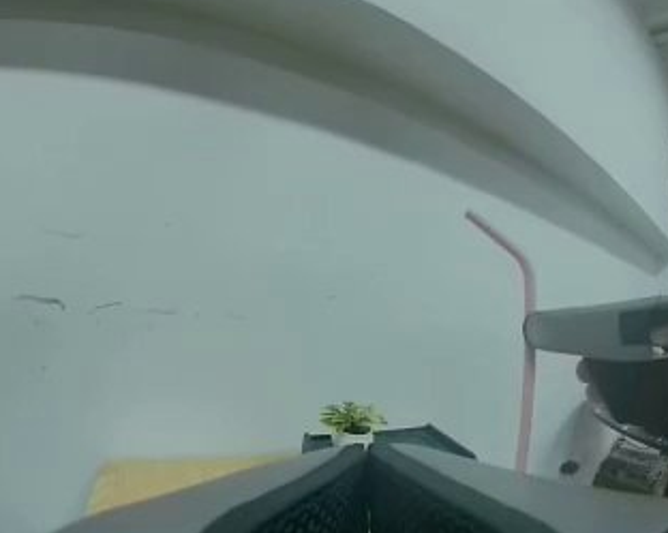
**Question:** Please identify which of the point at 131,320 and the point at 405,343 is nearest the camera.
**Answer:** The point at 131,320

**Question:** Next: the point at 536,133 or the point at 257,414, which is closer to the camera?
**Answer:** The point at 257,414

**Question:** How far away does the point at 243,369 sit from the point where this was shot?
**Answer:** 509 millimeters

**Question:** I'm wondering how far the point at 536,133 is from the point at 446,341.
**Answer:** 577 millimeters

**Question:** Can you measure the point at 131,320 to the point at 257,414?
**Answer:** 256 millimeters

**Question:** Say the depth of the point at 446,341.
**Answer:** 700 millimeters

